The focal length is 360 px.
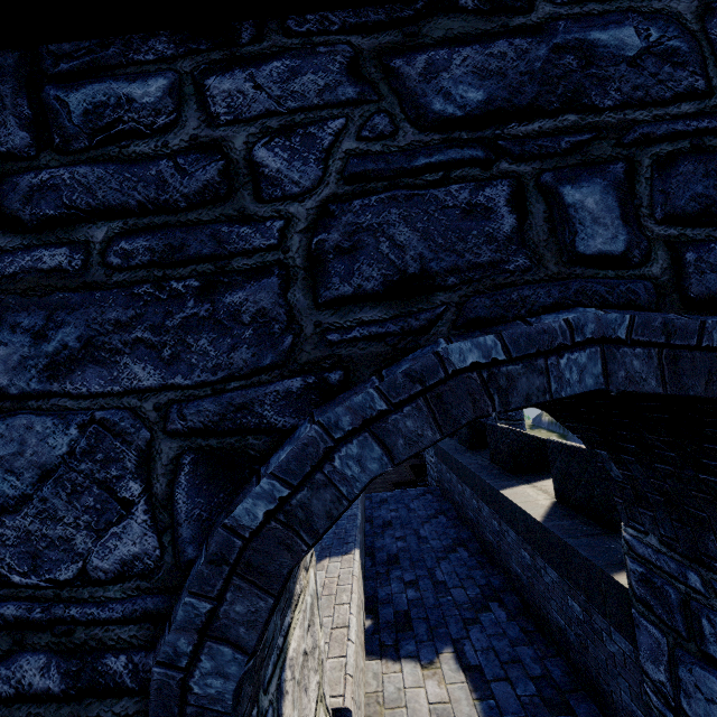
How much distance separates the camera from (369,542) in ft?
29.1

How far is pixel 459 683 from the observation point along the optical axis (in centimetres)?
447

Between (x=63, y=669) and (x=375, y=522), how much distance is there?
31.6 feet

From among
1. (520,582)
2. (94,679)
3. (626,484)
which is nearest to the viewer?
(94,679)

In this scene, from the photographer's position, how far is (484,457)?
9.30 meters

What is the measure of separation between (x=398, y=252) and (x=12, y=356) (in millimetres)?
1595

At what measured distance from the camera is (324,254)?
4.73 feet

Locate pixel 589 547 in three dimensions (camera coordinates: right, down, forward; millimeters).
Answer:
(2662, 2172, 4125)

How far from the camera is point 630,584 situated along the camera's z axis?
3.25 metres

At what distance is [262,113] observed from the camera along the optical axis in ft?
4.92

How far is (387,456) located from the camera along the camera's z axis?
50.0 inches

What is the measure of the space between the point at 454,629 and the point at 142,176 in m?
6.73

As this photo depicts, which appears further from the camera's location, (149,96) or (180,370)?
(149,96)

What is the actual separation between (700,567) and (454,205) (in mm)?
3047

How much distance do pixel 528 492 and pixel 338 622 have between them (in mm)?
3821

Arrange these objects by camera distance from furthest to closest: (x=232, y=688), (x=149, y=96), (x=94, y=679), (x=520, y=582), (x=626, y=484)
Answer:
1. (x=520, y=582)
2. (x=626, y=484)
3. (x=149, y=96)
4. (x=94, y=679)
5. (x=232, y=688)

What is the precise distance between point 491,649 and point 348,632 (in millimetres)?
2348

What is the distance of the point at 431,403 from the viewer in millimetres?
1283

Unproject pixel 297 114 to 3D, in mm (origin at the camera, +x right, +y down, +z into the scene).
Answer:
(-255, -1016, 1495)

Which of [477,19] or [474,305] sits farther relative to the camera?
[477,19]

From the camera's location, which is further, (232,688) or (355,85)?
(355,85)

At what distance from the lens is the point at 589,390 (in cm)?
128

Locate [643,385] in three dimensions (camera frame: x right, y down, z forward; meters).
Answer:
(1.01, 0.10, 1.27)
